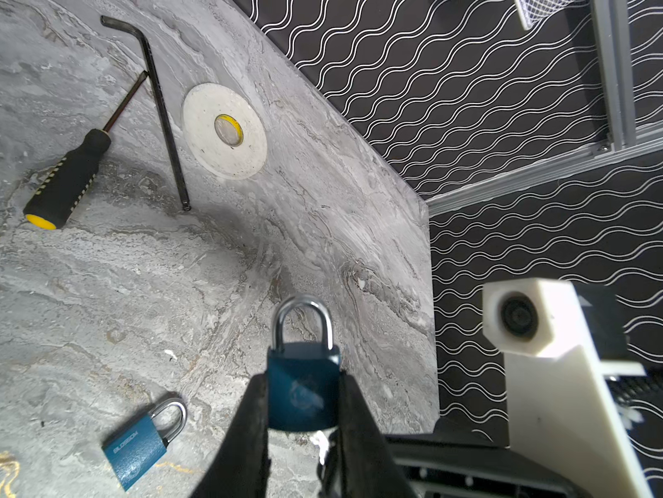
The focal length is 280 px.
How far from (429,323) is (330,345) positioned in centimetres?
64.7

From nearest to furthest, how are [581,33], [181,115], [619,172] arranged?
[181,115] → [581,33] → [619,172]

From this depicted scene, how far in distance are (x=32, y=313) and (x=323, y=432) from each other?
25.4 centimetres

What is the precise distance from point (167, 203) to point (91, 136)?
0.08 metres

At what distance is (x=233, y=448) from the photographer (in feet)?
0.21

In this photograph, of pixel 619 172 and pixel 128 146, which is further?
pixel 619 172

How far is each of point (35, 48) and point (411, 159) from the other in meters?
0.69

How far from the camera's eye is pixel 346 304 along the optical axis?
471mm

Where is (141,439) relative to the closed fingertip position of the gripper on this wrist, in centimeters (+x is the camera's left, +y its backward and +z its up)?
(14.5, -12.5, -9.9)

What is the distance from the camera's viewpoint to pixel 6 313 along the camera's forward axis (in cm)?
18.1

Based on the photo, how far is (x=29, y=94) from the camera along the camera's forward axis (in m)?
0.20

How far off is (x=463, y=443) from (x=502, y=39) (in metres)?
0.58

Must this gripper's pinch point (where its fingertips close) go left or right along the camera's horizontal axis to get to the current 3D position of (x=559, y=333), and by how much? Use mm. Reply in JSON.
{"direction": "right", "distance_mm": 103}

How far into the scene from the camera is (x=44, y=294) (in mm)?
197

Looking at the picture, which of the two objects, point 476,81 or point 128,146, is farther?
point 476,81

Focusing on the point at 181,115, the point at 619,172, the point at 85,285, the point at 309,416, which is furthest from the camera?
the point at 619,172

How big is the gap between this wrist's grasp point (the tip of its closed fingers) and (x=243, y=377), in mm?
250

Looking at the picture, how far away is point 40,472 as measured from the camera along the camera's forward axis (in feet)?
0.61

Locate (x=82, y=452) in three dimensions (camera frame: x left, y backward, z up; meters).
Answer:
(0.190, -0.202, -0.145)

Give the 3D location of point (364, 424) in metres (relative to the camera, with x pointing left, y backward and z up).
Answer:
(-0.008, -0.073, -0.041)

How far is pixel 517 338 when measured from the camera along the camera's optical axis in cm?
14.0

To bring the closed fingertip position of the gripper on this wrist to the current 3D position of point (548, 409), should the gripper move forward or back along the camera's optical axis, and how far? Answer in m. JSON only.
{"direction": "forward", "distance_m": 0.043}

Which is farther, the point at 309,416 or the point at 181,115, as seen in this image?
the point at 181,115

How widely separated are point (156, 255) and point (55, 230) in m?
0.08

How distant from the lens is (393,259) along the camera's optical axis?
0.62m

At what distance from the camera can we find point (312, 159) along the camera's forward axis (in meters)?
0.48

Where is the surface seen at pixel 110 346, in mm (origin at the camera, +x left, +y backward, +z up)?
(189, -224, -78)
